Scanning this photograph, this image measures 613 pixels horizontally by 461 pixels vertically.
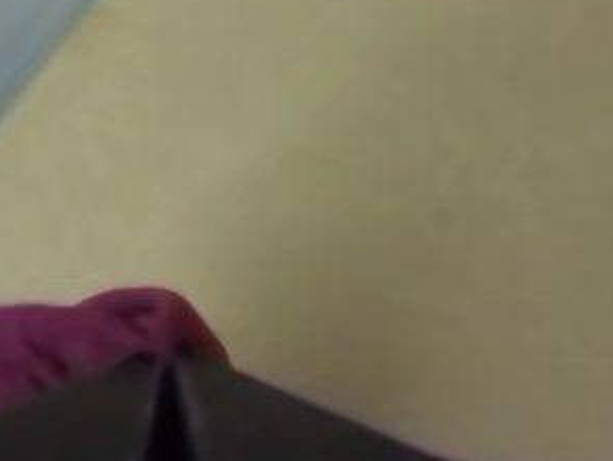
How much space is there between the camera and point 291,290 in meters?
0.350

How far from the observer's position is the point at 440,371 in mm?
309

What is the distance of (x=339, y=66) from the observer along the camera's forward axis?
0.385 m

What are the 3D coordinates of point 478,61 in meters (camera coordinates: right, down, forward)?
(0.089, -0.083, 0.353)

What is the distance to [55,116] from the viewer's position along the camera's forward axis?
461mm

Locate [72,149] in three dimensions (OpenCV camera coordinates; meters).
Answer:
(-0.149, -0.051, 0.443)

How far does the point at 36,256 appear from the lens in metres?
0.423

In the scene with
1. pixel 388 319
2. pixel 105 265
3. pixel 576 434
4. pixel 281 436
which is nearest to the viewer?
pixel 281 436

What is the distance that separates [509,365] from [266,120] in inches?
7.32

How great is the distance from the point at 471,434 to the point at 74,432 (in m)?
0.255

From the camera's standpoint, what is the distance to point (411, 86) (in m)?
0.364

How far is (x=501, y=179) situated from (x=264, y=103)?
0.463ft

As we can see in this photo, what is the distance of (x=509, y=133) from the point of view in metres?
0.334

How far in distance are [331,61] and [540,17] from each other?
0.117 metres

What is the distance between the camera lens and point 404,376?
0.314 meters

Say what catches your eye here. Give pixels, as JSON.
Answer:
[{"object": "t-shirt", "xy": [59, 346]}]

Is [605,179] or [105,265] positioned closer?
[605,179]

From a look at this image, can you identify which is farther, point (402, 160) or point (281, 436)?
point (402, 160)
